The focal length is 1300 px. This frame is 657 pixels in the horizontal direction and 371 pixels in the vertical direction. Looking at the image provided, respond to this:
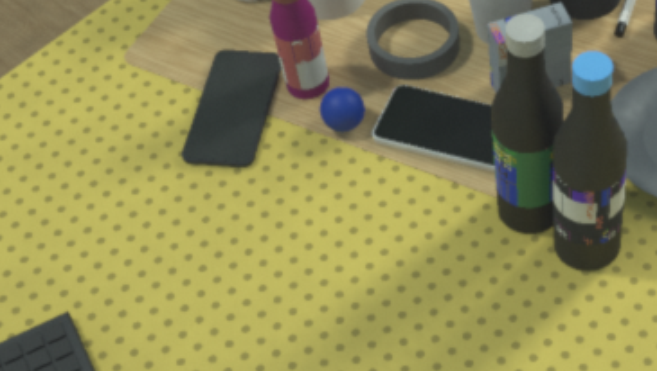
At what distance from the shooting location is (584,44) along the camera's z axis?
4.208 feet

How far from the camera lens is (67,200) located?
1.251 meters

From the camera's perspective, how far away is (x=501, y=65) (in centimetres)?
120.7

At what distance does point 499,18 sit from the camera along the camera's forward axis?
125.7 centimetres
